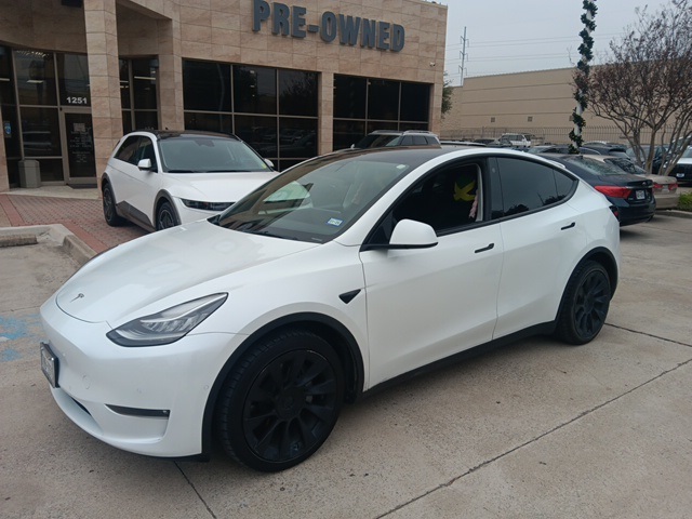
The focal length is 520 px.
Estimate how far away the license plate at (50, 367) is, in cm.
268.0
